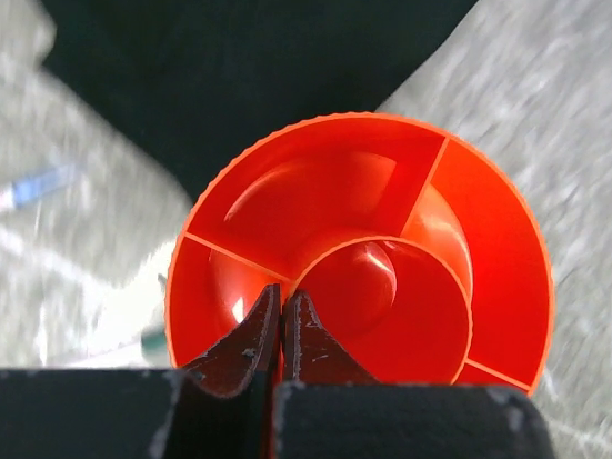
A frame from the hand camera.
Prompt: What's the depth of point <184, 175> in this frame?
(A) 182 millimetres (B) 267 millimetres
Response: (B)

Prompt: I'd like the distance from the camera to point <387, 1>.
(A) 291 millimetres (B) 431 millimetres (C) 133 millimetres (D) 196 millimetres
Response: (A)

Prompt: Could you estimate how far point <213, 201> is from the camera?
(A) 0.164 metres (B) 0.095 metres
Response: (A)

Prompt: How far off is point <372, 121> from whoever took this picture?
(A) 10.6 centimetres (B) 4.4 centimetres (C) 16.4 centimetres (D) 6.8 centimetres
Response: (C)

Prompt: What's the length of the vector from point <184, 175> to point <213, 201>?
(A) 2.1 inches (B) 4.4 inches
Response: (B)

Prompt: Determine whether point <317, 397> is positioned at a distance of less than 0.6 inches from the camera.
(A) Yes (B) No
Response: (B)

